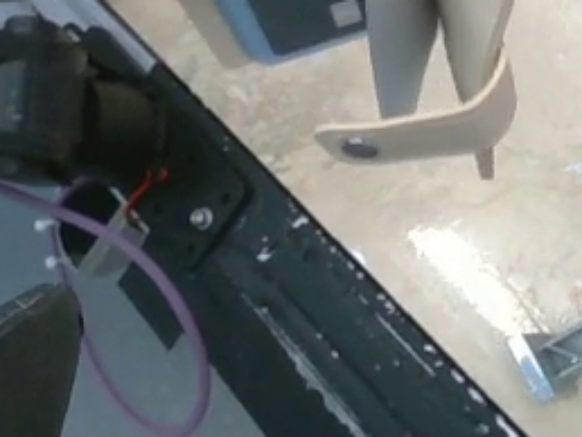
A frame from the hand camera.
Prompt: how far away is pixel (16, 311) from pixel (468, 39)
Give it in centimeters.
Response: I'd say 13.2 centimeters.

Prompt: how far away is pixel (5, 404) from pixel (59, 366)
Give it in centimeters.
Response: I'd say 2.3 centimeters.

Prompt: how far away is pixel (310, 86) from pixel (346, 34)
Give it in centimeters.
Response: I'd say 24.8 centimeters.

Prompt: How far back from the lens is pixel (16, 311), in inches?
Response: It's about 5.0 inches away.

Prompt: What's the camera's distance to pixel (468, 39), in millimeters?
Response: It's 214 millimeters away.

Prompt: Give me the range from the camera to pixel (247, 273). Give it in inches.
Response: Estimated at 21.1 inches.

